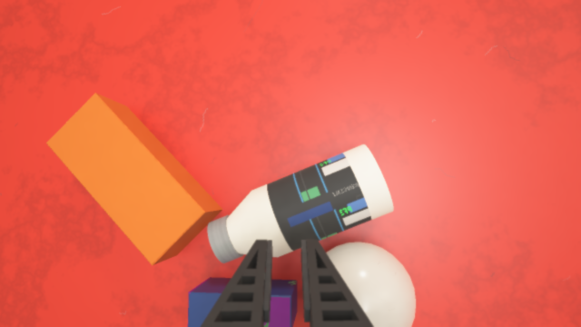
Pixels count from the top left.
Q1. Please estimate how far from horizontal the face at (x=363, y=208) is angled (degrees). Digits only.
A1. 36

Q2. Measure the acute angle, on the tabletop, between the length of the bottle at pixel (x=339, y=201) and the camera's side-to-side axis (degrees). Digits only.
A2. 22

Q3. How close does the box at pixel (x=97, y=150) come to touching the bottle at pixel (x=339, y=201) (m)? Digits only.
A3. 0.004

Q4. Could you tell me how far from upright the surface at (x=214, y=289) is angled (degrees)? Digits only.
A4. 1

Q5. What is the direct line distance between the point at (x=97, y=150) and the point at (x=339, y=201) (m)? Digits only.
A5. 0.169

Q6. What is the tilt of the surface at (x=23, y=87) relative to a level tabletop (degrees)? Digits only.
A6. 0

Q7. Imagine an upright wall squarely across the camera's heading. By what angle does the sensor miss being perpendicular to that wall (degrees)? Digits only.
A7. 8

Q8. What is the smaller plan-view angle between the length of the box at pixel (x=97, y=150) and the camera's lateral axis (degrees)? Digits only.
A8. 45

